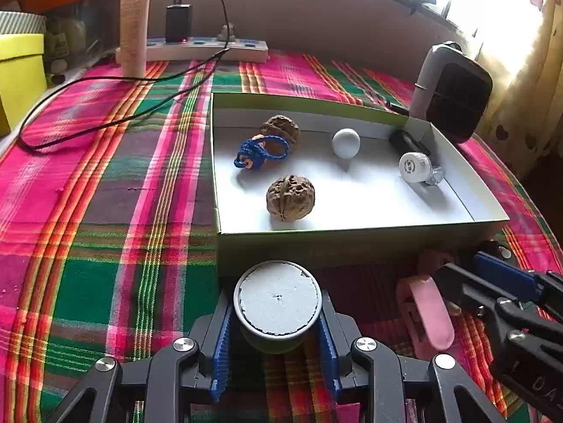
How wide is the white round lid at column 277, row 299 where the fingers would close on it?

3.3 cm.

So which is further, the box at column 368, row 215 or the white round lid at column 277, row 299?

The box.

